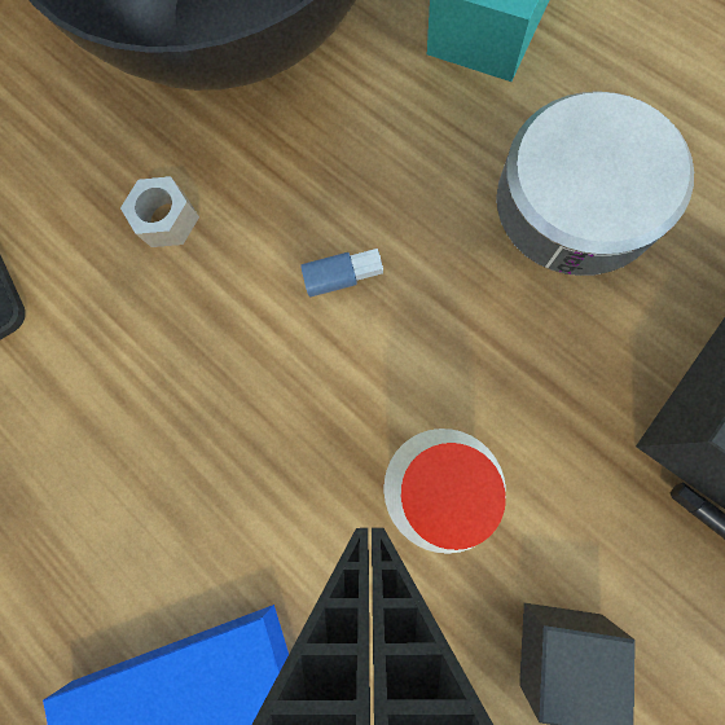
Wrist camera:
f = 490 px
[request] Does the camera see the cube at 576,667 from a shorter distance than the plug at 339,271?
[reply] yes
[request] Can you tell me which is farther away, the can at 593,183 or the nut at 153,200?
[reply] nut
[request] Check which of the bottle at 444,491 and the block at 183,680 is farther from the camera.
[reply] block
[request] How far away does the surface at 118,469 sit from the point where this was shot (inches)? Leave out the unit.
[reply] 9.9
